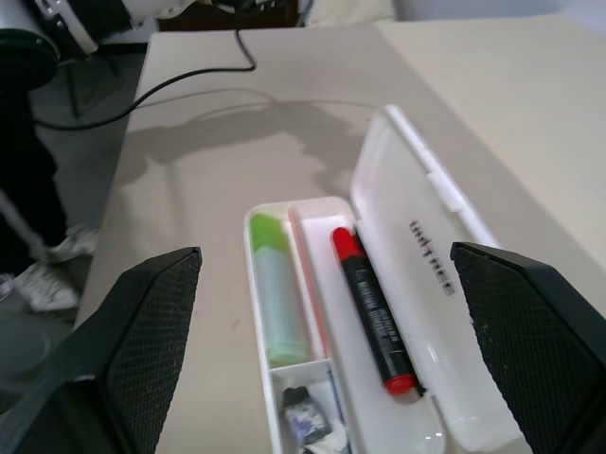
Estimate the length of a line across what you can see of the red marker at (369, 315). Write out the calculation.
True size: about 2.0 cm
Opposite edges: (360, 320), (388, 308)
Size in the image = sqrt((388 - 360)^2 + (320 - 308)^2) = 30 px
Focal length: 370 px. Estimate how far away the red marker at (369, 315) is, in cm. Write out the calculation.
Distance from the camera = focal length * true size / size in the image = 370 * 2.0 / 30 = 24.7 cm
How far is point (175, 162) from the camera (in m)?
0.373
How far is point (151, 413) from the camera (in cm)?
6.7
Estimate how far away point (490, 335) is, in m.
0.083
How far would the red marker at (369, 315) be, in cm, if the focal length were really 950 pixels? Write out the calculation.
Distance from the camera = focal length * true size / size in the image = 950 * 2.0 / 30 = 63.3 cm
